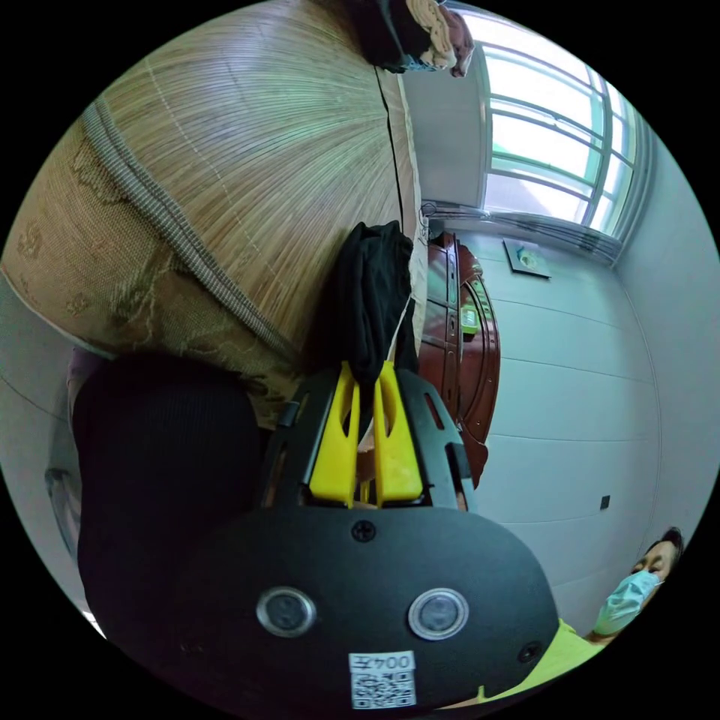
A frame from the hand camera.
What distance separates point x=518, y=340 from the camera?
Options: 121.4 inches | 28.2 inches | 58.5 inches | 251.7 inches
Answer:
58.5 inches
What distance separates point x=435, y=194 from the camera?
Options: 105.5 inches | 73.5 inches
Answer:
73.5 inches
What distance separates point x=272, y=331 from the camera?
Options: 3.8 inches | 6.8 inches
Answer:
6.8 inches
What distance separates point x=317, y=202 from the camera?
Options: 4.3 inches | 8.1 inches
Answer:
8.1 inches
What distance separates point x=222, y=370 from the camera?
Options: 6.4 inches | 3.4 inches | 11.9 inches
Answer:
6.4 inches
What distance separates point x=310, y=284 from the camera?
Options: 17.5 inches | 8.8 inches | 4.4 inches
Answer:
8.8 inches
